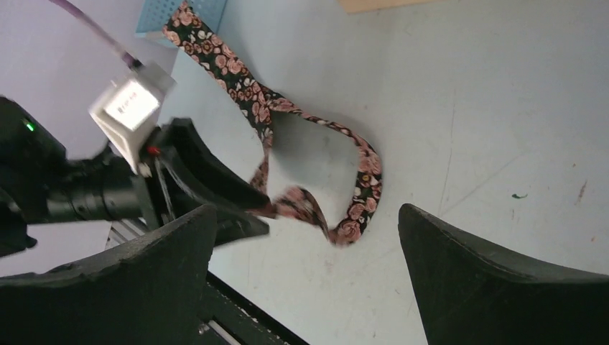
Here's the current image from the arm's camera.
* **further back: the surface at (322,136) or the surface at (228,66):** The surface at (228,66)
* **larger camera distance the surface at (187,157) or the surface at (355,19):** The surface at (355,19)
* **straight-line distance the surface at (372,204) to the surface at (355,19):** 274 millimetres
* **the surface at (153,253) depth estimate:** 90 millimetres
